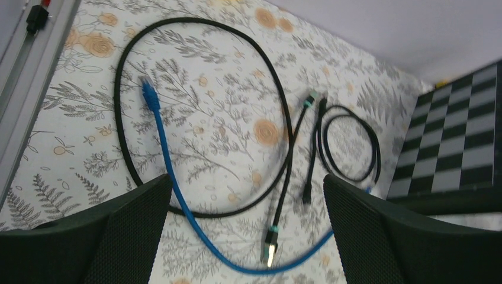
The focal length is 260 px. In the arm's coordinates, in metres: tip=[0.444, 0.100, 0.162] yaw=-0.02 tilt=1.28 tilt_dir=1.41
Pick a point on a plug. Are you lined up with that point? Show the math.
Plug: at (272, 234)
Spot straight below the gripper: (188, 207)
Error right in the picture ≈ 0.096 m
Error up in the picture ≈ -0.025 m
Picture right, in the arm's axes = (cos(yaw), sin(yaw)) = (cos(-0.02), sin(-0.02)) = (1.000, -0.020)
Picture up, in the arm's axes = (-sin(yaw), cos(yaw)) = (0.020, 1.000)
Move = error right × picture right + error up × picture up = 0.096 × (1.000, -0.020) + (-0.025) × (0.020, 1.000) = (0.096, -0.027) m
New position = tip + move = (0.444, 0.100) + (0.096, -0.027) = (0.540, 0.073) m
Length of the move = √(0.096² + (-0.027)²) = 0.100 m
Lined up (within 0.02 m)? 0.100 ≥ 0.02, so no
